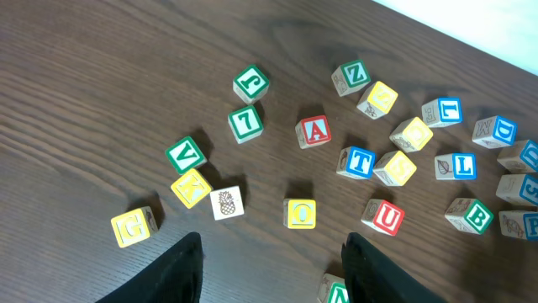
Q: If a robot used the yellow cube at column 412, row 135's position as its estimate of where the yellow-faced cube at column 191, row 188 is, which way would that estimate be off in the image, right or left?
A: right
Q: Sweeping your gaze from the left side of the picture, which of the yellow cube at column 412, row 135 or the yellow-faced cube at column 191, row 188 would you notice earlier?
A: the yellow-faced cube
